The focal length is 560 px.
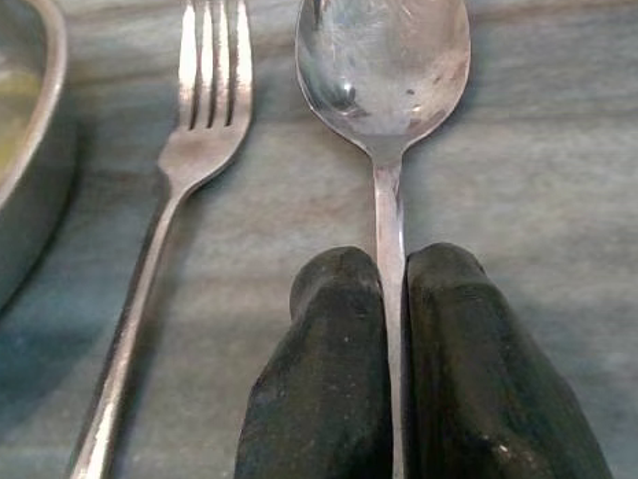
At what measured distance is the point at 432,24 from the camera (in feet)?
0.43

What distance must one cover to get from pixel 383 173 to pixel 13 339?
0.292 ft

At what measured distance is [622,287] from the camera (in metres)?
0.09

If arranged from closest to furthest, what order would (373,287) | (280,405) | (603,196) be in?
(280,405)
(373,287)
(603,196)

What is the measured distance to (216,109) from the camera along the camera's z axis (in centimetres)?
14.4

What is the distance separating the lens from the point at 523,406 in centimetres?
6.0

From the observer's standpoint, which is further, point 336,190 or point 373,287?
point 336,190

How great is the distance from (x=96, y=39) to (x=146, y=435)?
0.471 feet

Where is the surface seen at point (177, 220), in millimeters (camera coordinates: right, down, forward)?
(-33, -5, 128)

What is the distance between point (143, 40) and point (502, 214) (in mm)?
131

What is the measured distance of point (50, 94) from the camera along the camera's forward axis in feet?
0.39

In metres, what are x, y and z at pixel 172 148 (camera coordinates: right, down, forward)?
(-0.037, -0.023, 0.138)

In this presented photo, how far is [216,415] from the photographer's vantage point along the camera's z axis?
0.10m

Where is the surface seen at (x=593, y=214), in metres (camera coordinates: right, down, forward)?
(0.052, -0.005, 0.102)

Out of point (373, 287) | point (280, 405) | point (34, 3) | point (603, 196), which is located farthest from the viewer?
point (34, 3)

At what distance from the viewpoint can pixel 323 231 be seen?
116mm

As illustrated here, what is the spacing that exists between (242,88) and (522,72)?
6.9 cm

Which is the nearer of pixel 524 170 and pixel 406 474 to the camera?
pixel 406 474

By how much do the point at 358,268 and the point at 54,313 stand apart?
7.5 cm

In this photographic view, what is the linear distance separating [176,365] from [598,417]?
74 mm

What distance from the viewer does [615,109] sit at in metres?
0.11

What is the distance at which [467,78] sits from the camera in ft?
0.42

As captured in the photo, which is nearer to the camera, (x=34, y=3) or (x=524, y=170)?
(x=524, y=170)
